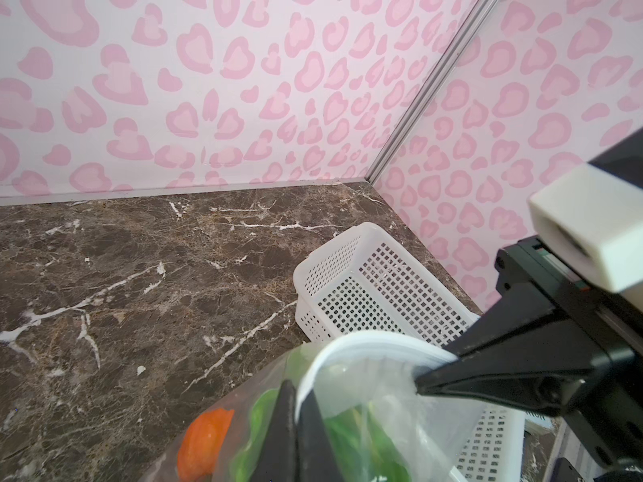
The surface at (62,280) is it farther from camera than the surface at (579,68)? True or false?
false
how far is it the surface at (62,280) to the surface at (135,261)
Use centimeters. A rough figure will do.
9 cm
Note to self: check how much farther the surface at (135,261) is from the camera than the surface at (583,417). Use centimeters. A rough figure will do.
24 cm
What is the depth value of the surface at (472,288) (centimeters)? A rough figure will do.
82 cm
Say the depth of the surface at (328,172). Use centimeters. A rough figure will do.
83 cm
